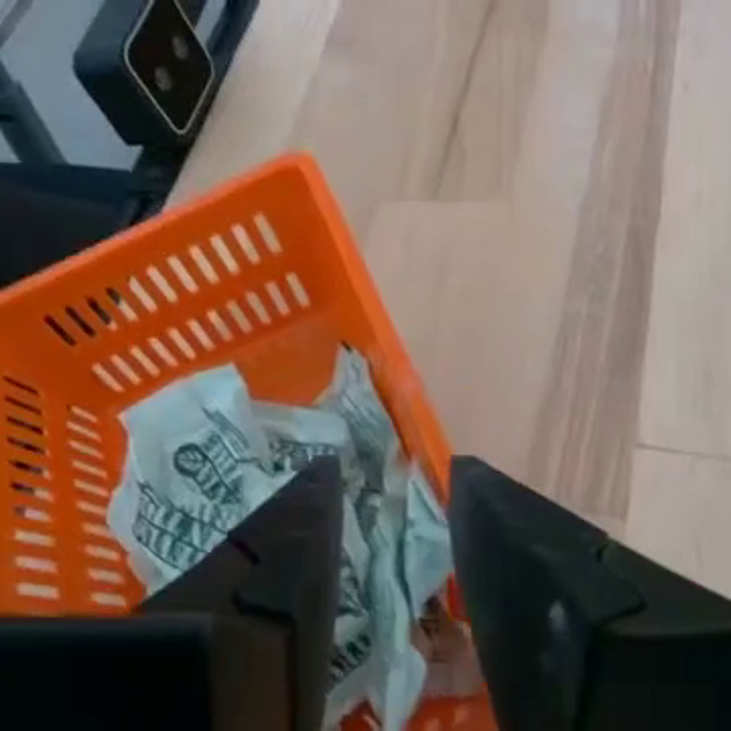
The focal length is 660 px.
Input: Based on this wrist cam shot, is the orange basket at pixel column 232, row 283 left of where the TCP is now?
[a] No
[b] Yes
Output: b
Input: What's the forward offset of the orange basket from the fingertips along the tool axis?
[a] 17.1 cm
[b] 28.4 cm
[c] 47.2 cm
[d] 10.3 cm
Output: d
